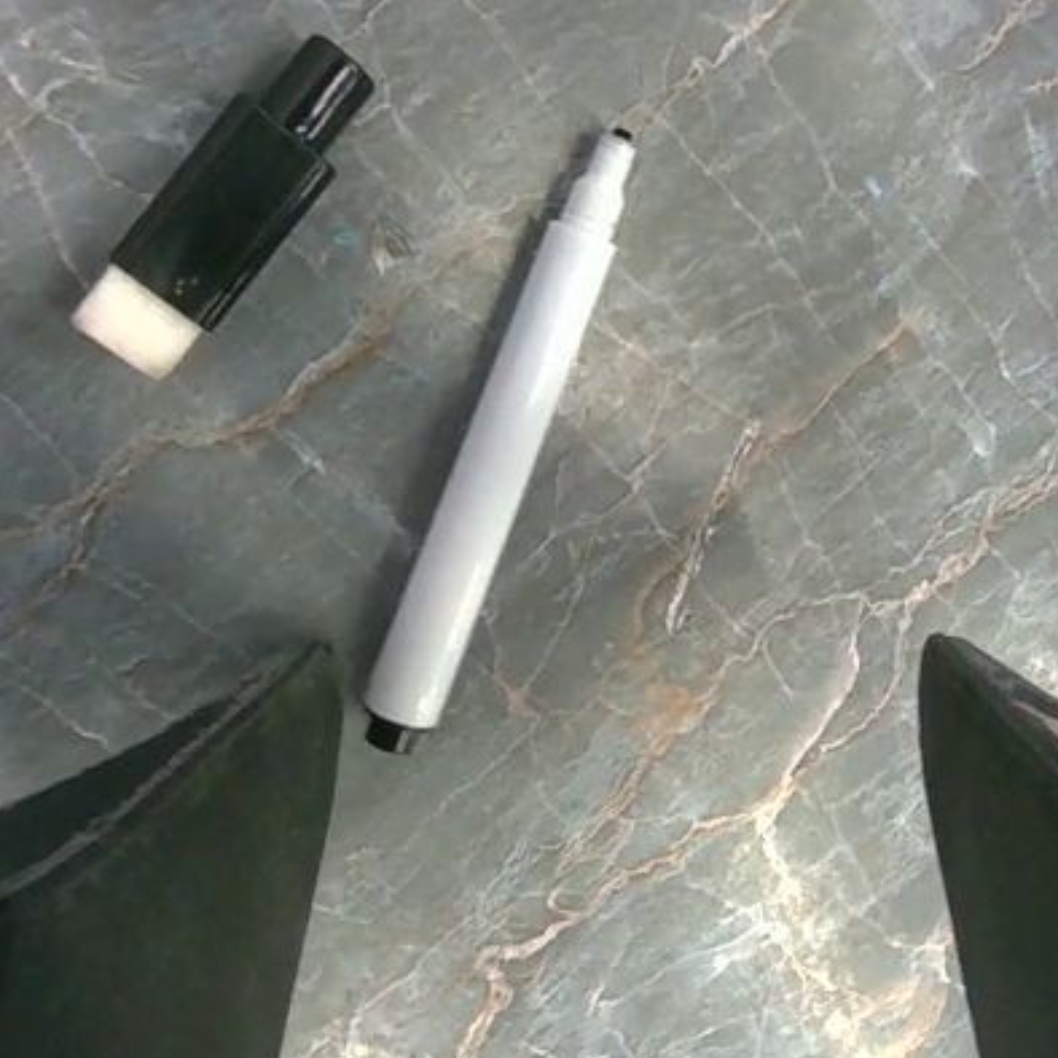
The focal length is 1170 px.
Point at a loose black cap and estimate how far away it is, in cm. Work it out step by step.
Location: (224, 208)
Opposite edges: (113, 353), (349, 54)
Size in the image = √((349 − 113)² + (353 − 54)²) = 381 px
Physical size ≈ 4.1 cm
Depth = focal length × physical size ÷ size in the image = 1170 × 4.1 ÷ 381 = 12.6 cm
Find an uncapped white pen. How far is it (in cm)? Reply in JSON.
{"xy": [500, 441], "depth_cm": 14.9}
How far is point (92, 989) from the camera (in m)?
0.08
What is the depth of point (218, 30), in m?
0.13
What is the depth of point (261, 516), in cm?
14.3
